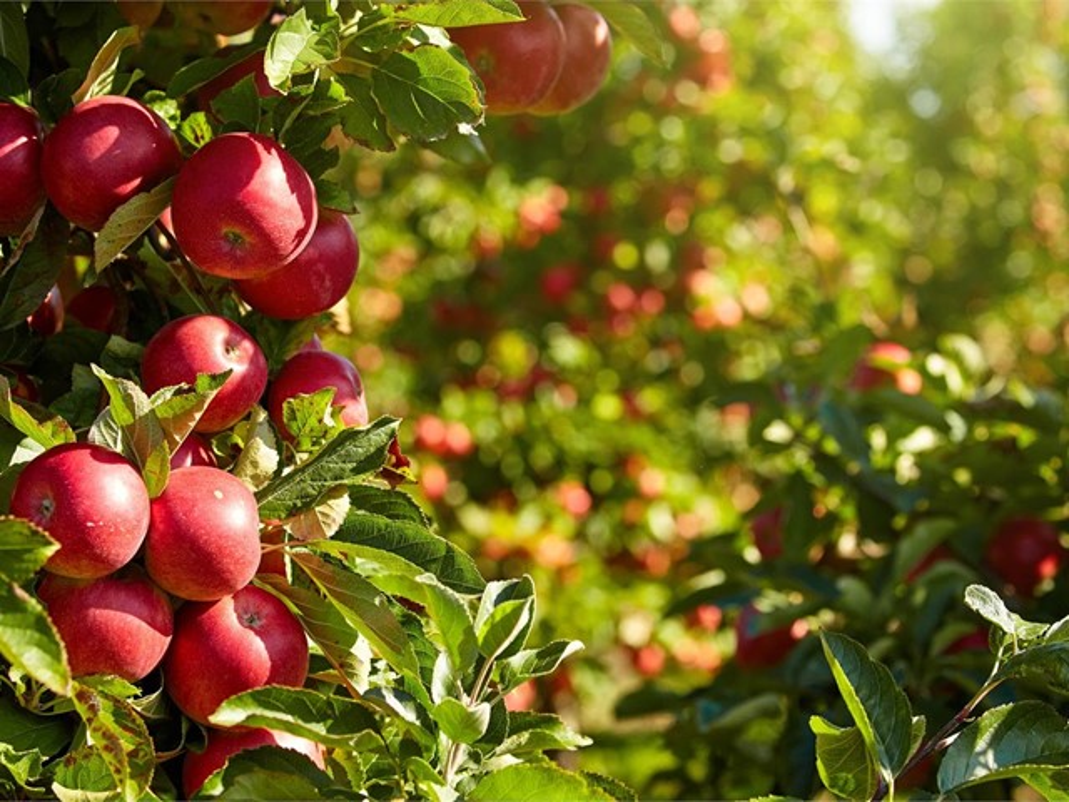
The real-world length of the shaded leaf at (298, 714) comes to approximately 7.8 cm.
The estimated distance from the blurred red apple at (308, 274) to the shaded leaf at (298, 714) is 26.8 cm.
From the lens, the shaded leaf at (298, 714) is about 98.9 cm away.
